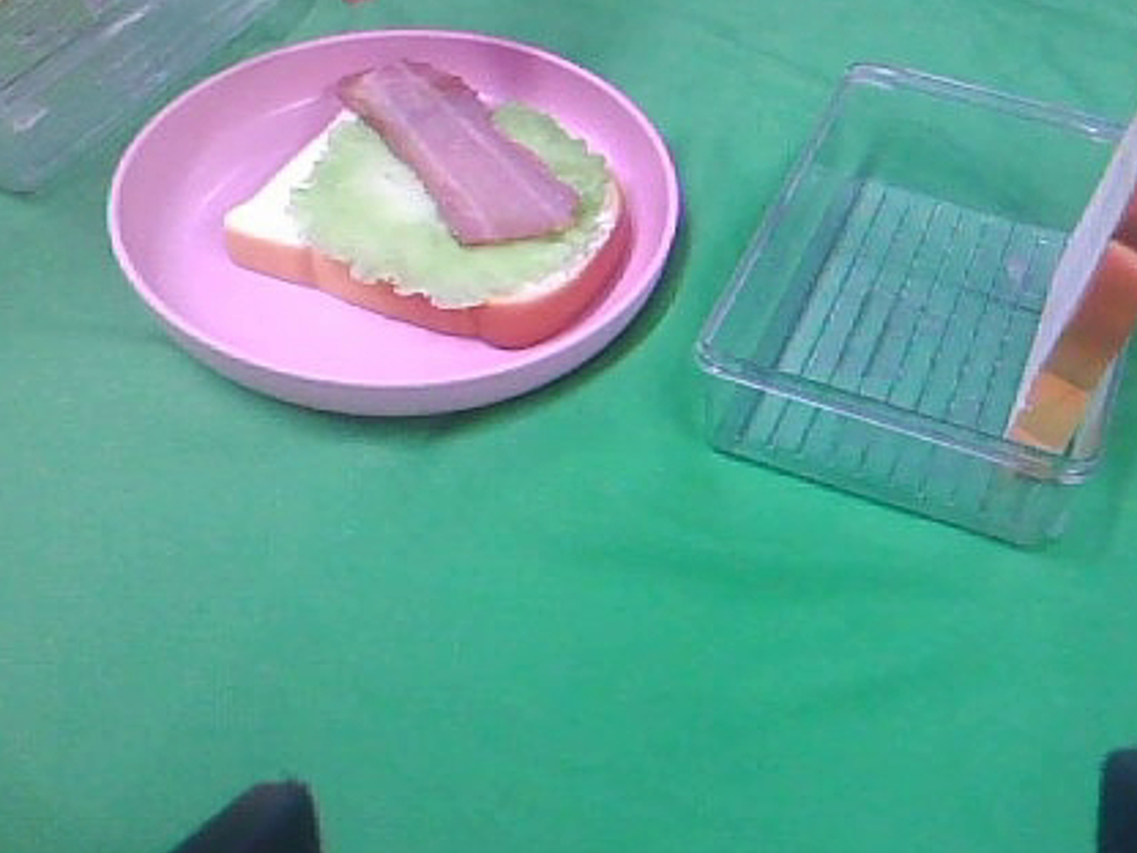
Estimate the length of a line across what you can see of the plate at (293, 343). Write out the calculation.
True span ≈ 20.2 cm
Edges: (110, 222), (676, 222)
Span in pixels = 676 - 110 = 566 px
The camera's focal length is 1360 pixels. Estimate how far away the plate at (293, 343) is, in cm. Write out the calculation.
Distance = focal length * true span / span in pixels = 1360 * 20.2 / 566 = 48.5 cm
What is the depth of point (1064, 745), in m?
0.402
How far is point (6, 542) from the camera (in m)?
0.428
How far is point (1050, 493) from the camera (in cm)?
43.3
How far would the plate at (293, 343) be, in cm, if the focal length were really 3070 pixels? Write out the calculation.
Distance = focal length * true span / span in pixels = 3070 * 20.2 / 566 = 109.6 cm
